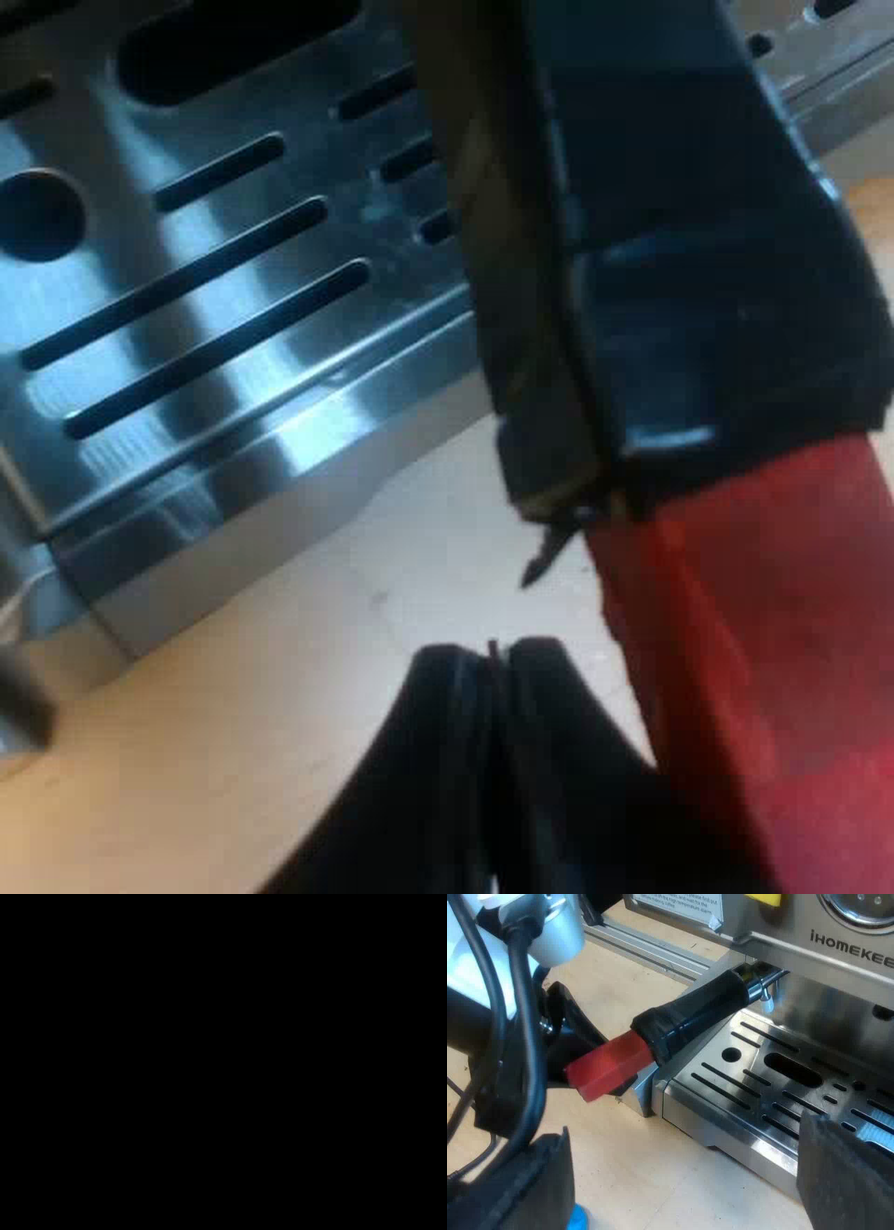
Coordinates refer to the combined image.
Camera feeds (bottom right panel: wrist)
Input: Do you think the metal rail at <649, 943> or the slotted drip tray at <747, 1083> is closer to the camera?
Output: slotted drip tray
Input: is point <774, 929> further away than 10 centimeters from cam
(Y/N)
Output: Y
